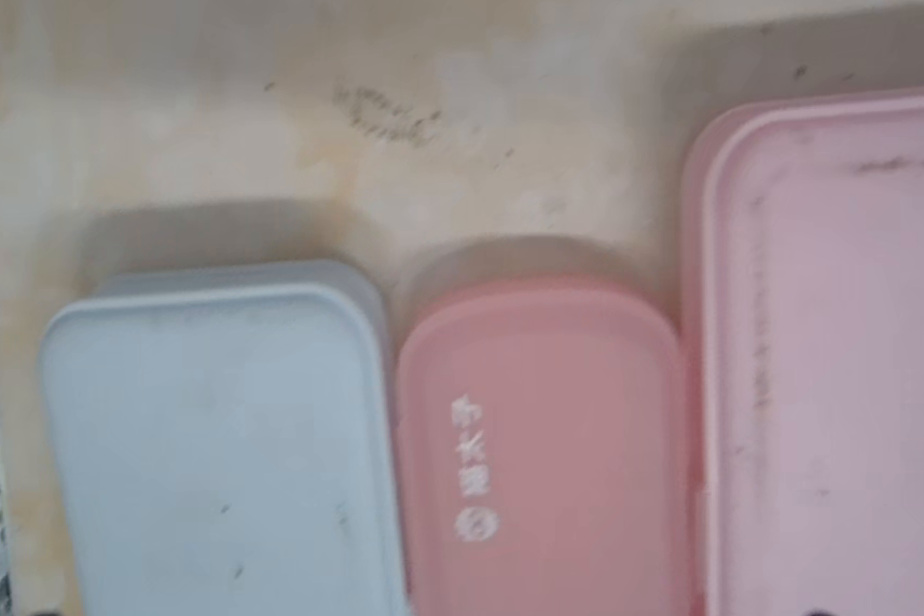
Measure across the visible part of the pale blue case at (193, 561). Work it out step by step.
Actual size ≈ 9.0 cm
Endpoints: (76, 572), (401, 543)
Apparent size = sqrt((401 - 76)^2 + (572 - 543)^2) = 326 px
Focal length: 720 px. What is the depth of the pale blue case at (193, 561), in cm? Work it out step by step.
Distance = focal length * actual size / apparent size = 720 * 9.0 / 326 = 19.9 cm
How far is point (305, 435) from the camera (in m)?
0.183
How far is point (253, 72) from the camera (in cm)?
19.3
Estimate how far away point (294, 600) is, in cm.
19.5
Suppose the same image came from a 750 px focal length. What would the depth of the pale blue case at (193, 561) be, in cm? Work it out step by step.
Distance = focal length * actual size / apparent size = 750 * 9.0 / 326 = 20.7 cm
